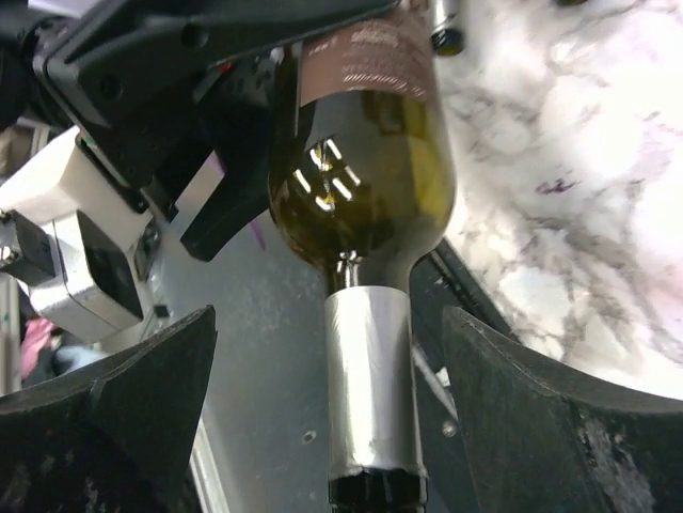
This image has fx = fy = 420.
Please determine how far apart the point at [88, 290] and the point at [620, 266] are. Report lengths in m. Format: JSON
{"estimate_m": 0.295}
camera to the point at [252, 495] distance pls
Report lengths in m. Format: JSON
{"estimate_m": 0.573}
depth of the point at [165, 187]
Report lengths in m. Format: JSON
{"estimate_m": 0.206}
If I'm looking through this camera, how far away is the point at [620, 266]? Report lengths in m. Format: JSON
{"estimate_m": 0.268}
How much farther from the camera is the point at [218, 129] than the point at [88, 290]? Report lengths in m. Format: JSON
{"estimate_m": 0.063}
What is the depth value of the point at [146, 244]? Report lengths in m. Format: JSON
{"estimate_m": 0.884}
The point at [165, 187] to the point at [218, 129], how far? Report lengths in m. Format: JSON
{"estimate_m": 0.039}
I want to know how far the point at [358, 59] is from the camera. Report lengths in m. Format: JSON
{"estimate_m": 0.150}
